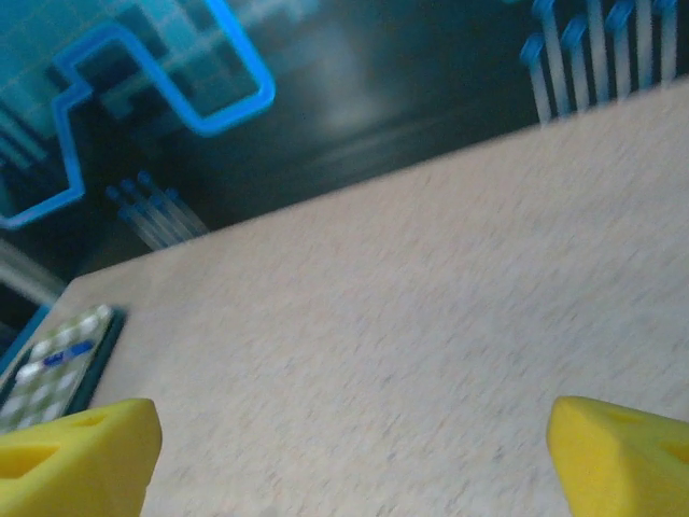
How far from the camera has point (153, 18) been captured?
444 mm

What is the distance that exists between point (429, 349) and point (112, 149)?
51.1 cm

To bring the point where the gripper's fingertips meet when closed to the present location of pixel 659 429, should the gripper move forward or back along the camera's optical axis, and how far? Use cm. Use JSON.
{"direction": "back", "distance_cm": 1.9}

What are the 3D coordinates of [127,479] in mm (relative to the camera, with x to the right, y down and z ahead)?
(-44, 43, 83)

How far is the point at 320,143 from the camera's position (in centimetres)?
52.0

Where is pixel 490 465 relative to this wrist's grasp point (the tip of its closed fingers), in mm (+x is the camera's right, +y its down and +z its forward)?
(90, 94, 171)

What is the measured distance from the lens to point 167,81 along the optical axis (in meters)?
0.493

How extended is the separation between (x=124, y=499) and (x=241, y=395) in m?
0.339

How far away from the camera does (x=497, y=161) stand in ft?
1.485

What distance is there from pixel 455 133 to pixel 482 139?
0.032 m

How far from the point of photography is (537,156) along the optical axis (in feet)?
1.405

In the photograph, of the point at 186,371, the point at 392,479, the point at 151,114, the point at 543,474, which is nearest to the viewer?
the point at 543,474

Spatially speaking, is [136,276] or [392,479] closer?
[392,479]

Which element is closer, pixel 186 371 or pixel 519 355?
pixel 519 355

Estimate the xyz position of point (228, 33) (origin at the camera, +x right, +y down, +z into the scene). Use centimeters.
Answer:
(-12.4, -24.2, 44.3)

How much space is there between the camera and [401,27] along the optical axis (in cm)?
41.2

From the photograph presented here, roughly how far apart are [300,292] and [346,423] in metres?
0.172

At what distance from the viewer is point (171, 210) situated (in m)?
0.647

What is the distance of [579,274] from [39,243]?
86.8 centimetres

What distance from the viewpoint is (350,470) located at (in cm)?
30.6

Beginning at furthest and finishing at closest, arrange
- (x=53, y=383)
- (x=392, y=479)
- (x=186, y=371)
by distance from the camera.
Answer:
(x=53, y=383), (x=186, y=371), (x=392, y=479)

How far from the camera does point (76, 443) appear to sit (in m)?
0.071

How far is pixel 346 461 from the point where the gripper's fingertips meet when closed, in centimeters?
24.6

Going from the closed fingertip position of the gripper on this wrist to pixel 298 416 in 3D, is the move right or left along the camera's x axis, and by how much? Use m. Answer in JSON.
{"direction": "left", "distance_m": 0.042}

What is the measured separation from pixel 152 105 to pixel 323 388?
0.406 meters

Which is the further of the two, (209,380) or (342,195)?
(342,195)

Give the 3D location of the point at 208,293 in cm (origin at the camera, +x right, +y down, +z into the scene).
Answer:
(-18.2, 4.0, 55.6)
